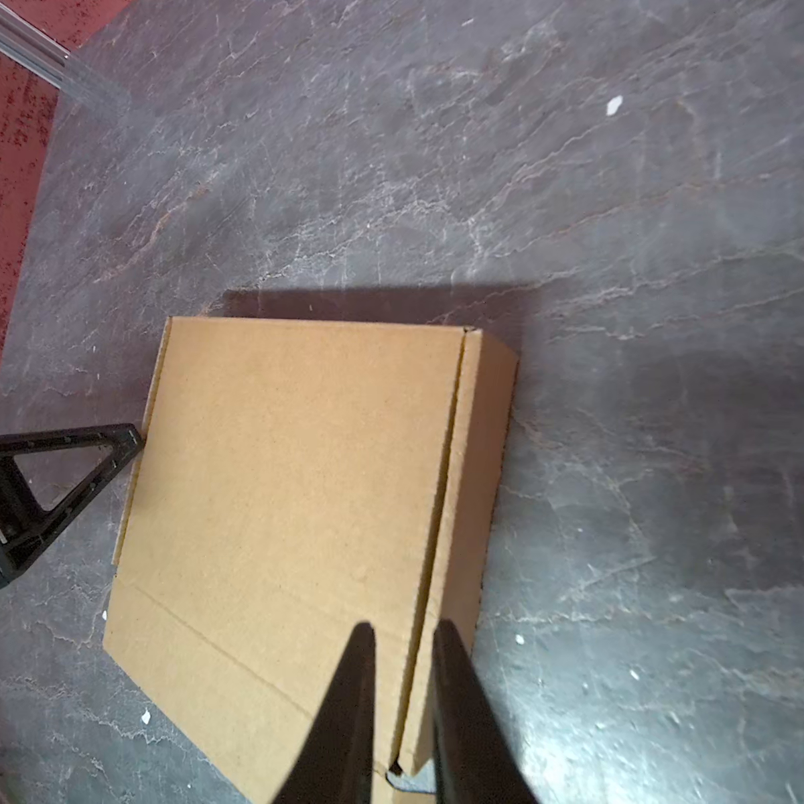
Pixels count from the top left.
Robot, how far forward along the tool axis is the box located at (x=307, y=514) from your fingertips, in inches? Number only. 3.1
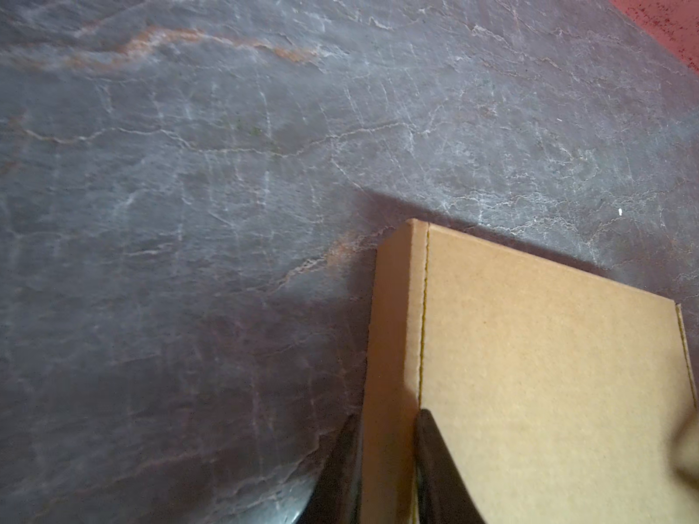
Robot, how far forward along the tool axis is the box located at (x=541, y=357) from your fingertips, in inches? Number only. 1.4
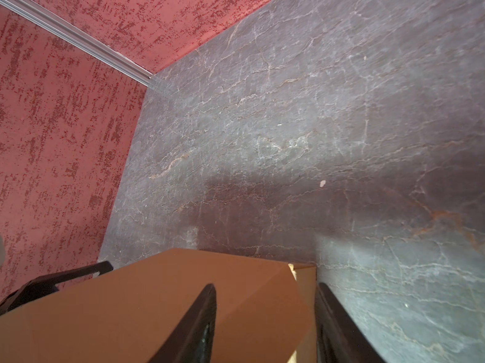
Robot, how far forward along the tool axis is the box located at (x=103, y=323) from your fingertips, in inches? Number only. 0.5
